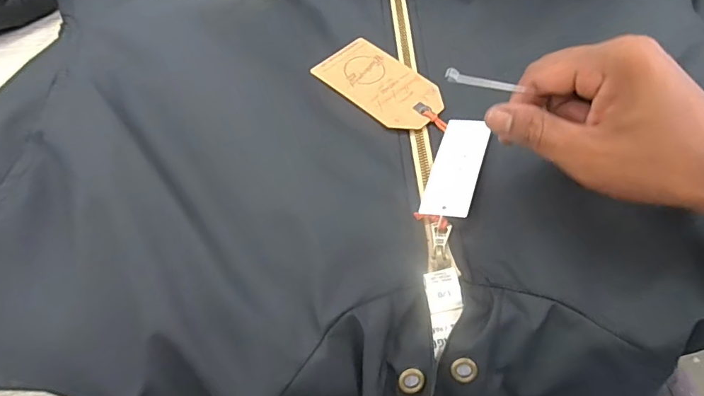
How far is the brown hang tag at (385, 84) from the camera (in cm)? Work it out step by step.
Opposite edges: (335, 52), (438, 121)
True size ≈ 9.6 cm
Size in pixels = √((438 − 335)² + (121 − 52)²) = 124 px
Focal length ≈ 460 px
Depth = focal length × true size ÷ size in pixels = 460 × 9.6 ÷ 124 = 35.6 cm
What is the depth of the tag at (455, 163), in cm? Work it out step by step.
Opposite edges: (469, 120), (441, 217)
True size ≈ 6.8 cm
Size in pixels = √((469 − 441)² + (217 − 120)²) = 101 px
Depth = focal length × true size ÷ size in pixels = 460 × 6.8 ÷ 101 = 31.0 cm
